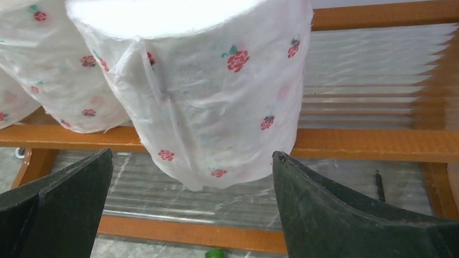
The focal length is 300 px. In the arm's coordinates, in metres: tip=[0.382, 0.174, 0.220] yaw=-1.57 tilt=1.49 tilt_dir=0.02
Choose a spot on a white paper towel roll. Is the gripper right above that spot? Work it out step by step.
White paper towel roll: pixel (195, 30)
Where the gripper would land: (195, 168)
Offset right in the image ~ 0.017 m
Offset up in the image ~ 0.012 m
Image right, in the arm's axes = (cos(yaw), sin(yaw)) = (cos(-1.57), sin(-1.57)) = (0.001, -1.000)
Image up, in the arm's axes = (-sin(yaw), cos(yaw)) = (1.000, 0.001)
Move = offset right * image right + offset up * image up = 0.017 * (0.001, -1.000) + 0.012 * (1.000, 0.001) = (0.012, -0.017) m
Goal = tip + move = (0.382, 0.174) + (0.012, -0.017) = (0.394, 0.157) m
Distance to move = sqrt(0.012**2 + (-0.017)**2) = 0.021 m
Lined up (within 0.02 m)? 0.021 >= 0.02, so no
